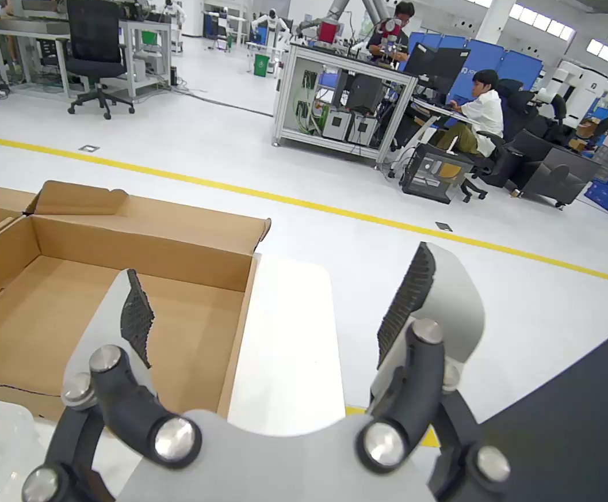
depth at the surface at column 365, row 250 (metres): 1.89
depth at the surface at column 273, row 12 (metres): 5.29
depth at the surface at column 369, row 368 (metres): 1.23
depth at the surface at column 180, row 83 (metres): 3.91
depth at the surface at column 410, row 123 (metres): 2.96
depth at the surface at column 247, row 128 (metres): 3.18
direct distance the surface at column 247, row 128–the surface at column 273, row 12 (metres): 3.90
